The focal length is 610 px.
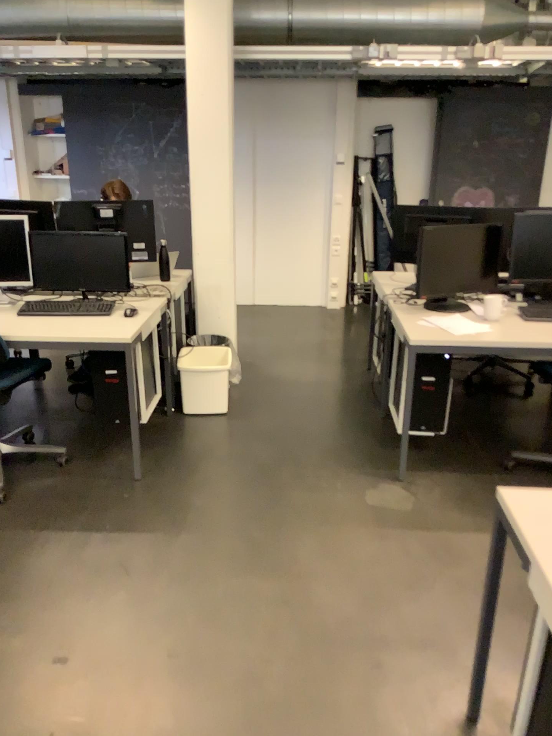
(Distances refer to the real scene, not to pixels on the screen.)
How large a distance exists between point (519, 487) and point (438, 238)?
67.2 inches

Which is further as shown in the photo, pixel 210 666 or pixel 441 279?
pixel 441 279

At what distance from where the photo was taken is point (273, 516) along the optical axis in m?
2.71

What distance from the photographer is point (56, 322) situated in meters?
2.89

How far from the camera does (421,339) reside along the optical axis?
2.80m

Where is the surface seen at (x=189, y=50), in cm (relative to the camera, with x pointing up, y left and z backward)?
(196, 53, -376)

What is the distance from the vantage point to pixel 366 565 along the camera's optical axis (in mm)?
2391

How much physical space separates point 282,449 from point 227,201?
1796mm

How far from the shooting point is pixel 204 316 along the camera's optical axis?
4288 mm

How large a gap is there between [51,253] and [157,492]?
140cm

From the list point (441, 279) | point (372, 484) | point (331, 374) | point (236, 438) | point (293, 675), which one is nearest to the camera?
point (293, 675)

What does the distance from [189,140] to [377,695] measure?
10.9 ft

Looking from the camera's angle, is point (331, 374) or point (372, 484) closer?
point (372, 484)

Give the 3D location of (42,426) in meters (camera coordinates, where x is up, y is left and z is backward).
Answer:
(-0.33, 1.30, -3.40)

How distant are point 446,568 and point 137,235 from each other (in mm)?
2523

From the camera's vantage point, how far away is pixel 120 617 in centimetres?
211

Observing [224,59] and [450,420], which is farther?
[224,59]

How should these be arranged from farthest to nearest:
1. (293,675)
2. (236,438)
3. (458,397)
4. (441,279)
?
1. (458,397)
2. (236,438)
3. (441,279)
4. (293,675)

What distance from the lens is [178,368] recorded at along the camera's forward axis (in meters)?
3.60

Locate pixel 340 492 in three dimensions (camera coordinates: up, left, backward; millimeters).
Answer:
(-591, -303, -2899)

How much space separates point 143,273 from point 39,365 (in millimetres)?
1230

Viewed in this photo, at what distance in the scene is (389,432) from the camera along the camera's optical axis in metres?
3.49

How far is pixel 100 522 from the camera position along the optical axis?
8.67 feet
